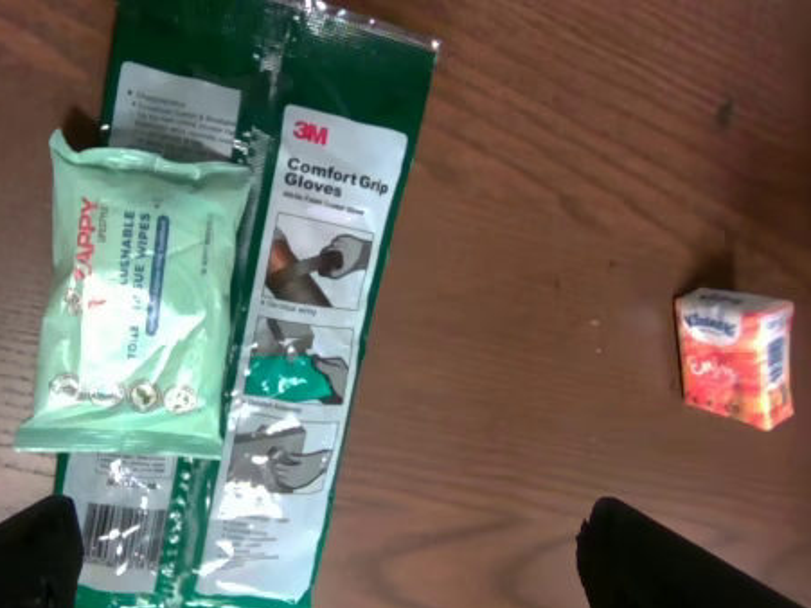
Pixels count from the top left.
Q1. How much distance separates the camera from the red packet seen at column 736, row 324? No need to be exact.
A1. ~32 cm

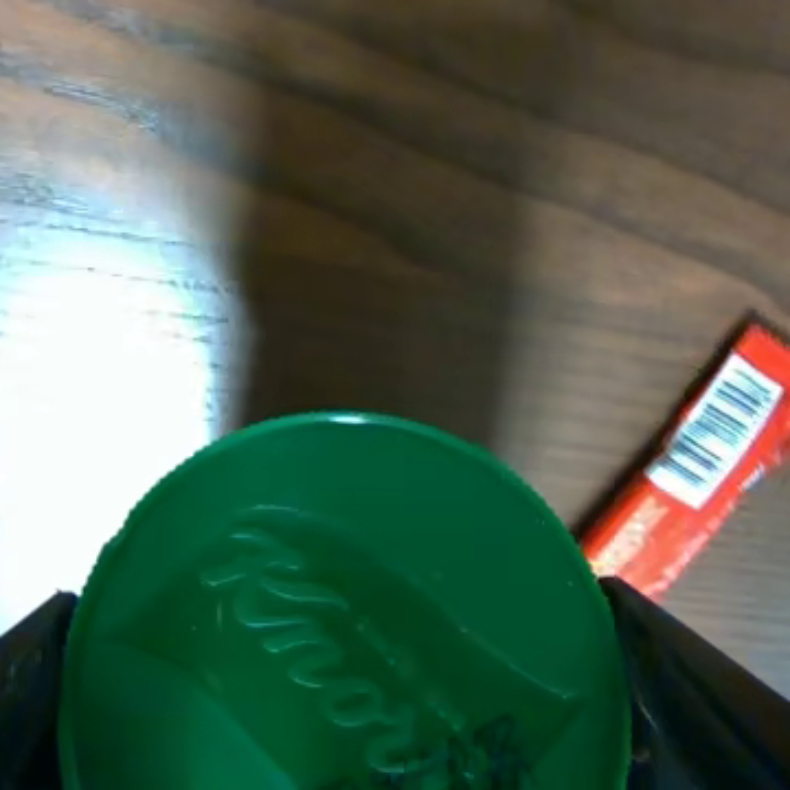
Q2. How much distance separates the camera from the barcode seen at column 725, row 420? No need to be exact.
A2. ~16 cm

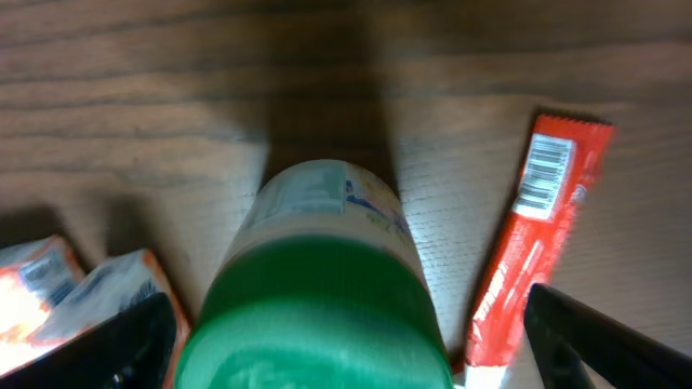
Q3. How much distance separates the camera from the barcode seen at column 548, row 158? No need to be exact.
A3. ~14 cm

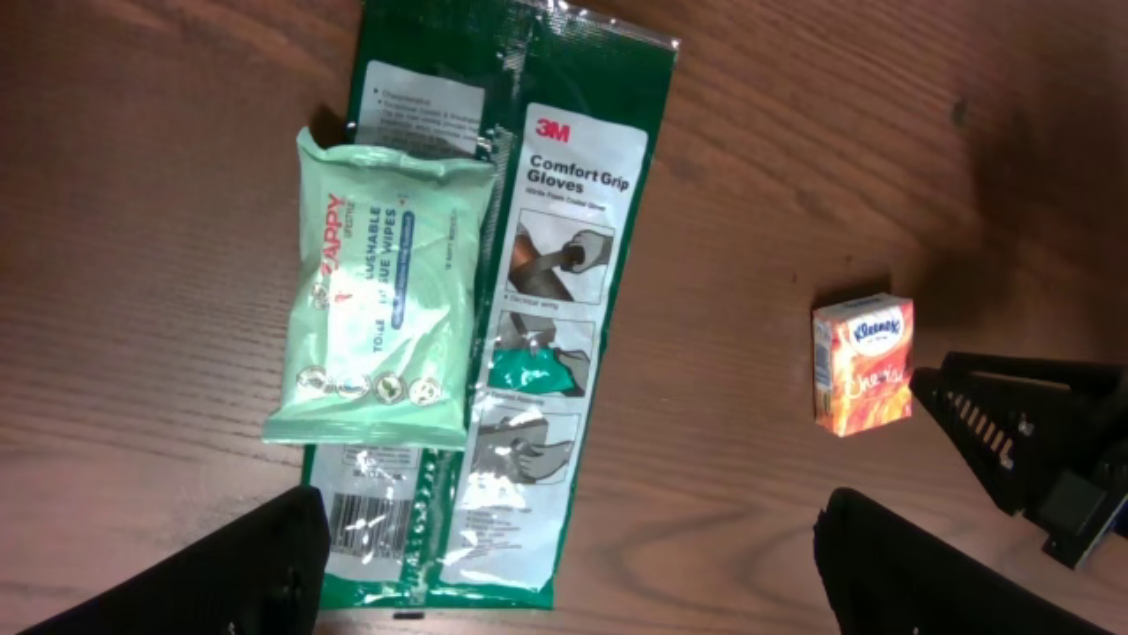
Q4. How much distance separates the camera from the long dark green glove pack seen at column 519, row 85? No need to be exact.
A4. ~25 cm

